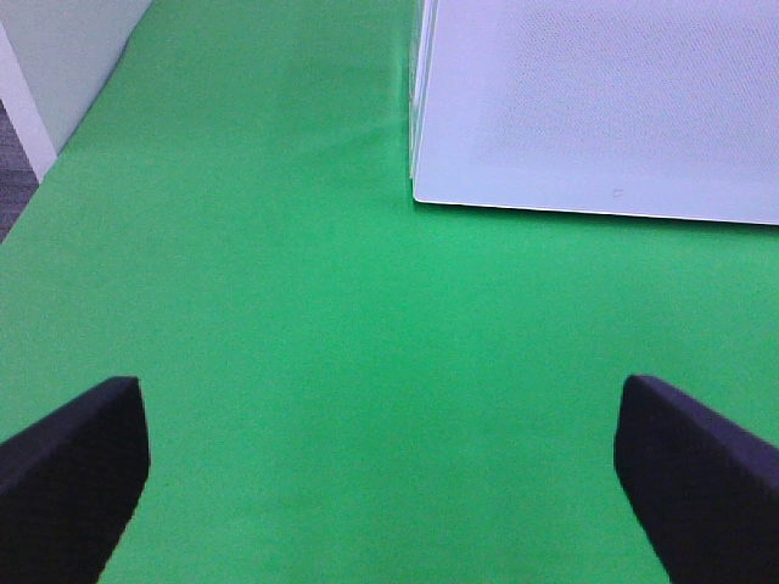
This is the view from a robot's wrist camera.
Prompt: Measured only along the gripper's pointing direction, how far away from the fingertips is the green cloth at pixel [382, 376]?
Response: 24.3 cm ahead.

